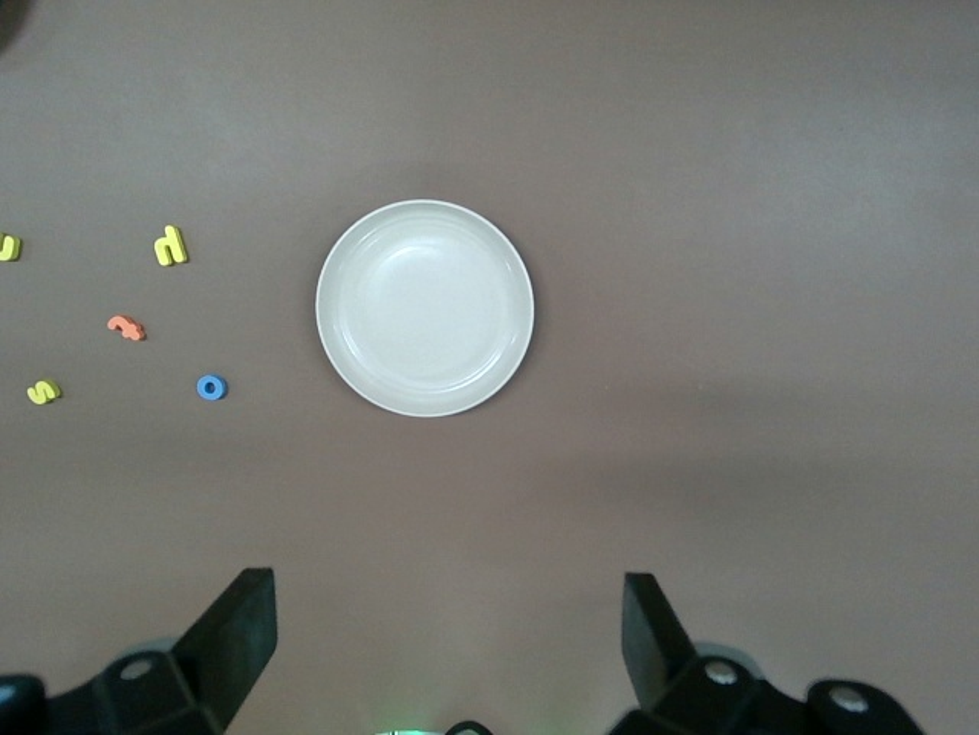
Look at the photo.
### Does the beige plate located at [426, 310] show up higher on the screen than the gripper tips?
yes

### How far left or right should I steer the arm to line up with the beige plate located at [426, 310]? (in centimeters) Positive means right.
-4.9

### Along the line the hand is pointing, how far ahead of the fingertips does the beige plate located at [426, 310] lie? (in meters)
0.406

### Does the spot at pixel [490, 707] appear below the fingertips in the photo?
yes

